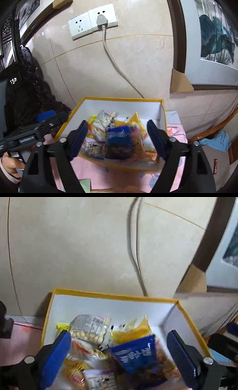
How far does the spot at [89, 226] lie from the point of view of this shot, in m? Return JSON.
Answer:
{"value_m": 0.250}
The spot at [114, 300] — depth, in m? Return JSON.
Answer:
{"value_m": 0.331}
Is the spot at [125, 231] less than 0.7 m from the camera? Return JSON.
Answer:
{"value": true}
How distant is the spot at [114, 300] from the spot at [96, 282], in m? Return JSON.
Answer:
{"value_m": 0.062}
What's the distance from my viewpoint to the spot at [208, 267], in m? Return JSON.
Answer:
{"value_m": 0.347}
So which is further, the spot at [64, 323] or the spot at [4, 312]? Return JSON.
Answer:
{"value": "spot at [64, 323]"}
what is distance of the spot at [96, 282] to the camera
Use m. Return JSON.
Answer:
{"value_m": 0.342}
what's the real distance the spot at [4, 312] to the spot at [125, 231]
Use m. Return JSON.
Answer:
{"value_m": 0.321}
